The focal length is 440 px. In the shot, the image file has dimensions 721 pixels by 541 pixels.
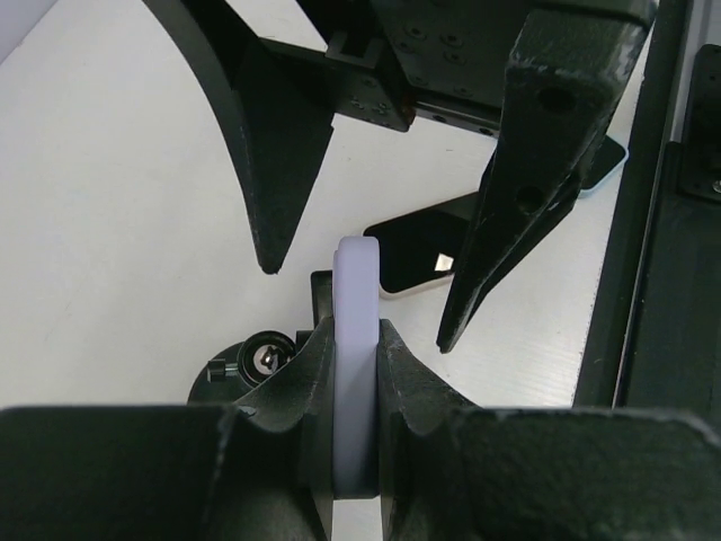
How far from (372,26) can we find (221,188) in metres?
0.330

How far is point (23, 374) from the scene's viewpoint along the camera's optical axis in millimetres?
380

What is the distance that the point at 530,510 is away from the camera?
3.0cm

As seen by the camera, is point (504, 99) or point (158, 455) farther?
point (504, 99)

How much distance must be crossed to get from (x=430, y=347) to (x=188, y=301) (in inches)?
8.66

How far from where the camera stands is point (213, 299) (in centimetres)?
39.9

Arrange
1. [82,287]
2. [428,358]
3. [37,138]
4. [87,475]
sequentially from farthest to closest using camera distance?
[37,138]
[82,287]
[428,358]
[87,475]

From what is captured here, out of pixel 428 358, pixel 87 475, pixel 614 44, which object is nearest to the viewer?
pixel 87 475

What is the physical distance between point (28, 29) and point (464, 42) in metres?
0.649

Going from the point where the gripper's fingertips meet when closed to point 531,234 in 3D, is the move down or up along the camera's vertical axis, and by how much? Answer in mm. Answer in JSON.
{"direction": "up", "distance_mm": 34}

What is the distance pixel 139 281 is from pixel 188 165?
131 mm

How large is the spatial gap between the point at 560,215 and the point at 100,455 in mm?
175

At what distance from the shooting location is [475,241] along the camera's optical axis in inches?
5.49

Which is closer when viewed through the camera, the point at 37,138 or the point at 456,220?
the point at 456,220

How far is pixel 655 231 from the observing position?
408 mm

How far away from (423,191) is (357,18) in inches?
11.60

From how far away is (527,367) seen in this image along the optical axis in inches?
14.48

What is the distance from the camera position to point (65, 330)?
393 mm

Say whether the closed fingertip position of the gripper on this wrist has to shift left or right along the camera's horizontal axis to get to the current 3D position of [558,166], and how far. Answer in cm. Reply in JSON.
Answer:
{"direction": "right", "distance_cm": 5.0}

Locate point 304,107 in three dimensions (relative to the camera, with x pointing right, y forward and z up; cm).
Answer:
(-2.4, 18.1, 7.0)

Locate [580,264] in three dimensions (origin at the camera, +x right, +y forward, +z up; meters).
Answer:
(0.198, 0.400, 0.012)

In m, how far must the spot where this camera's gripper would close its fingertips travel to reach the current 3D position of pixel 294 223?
0.077

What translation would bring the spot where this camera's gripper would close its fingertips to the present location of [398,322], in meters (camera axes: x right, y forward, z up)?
(0.032, 0.236, -0.022)

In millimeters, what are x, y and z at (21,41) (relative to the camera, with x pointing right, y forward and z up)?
(-411, 527, 284)

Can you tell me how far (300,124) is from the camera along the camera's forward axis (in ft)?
0.598

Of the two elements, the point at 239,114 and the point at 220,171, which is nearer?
the point at 239,114

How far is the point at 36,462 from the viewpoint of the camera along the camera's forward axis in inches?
1.26
